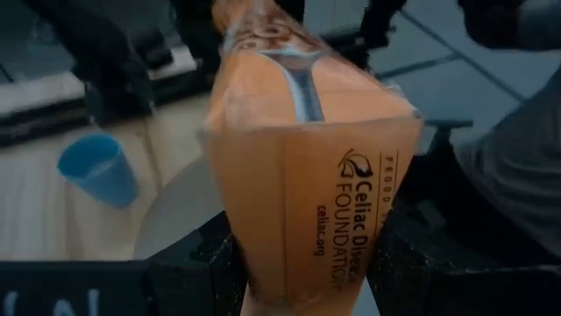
Question: Can you tell how far the spot at pixel (330, 242) is from the camera?
Answer: 3.1 in

Question: Which one is less deep in the scene, the spot at pixel (326, 266) or the spot at pixel (52, 256)?
Answer: the spot at pixel (326, 266)

Question: Give me the range from the camera to the spot at pixel (30, 243).
Answer: 15.9 in

